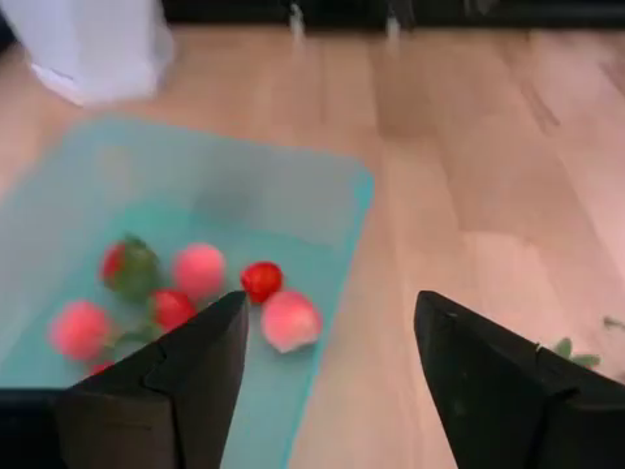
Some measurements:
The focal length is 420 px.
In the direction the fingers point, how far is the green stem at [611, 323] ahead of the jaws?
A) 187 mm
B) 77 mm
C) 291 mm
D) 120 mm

D

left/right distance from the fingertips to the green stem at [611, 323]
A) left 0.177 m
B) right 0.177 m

B

